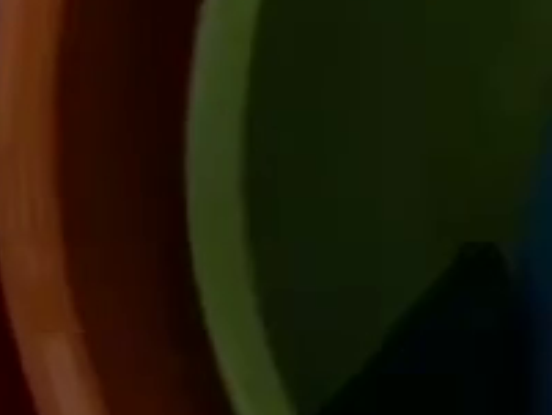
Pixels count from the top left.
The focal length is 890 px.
The scene depth at the spot at (x=81, y=92) is 10.4 centimeters.
A string stretched from the spot at (x=427, y=314) to the spot at (x=89, y=306) would measure 4.0 centimeters.
The depth of the spot at (x=468, y=105) is 12.8 centimeters.
Of the spot at (x=451, y=311) and the spot at (x=207, y=125), the camera is closer to the spot at (x=451, y=311).
The distance from the camera to the spot at (x=319, y=6) comes out to 10.9 centimeters.
The spot at (x=468, y=105) and the spot at (x=319, y=6) sit about 3.1 centimeters from each other.
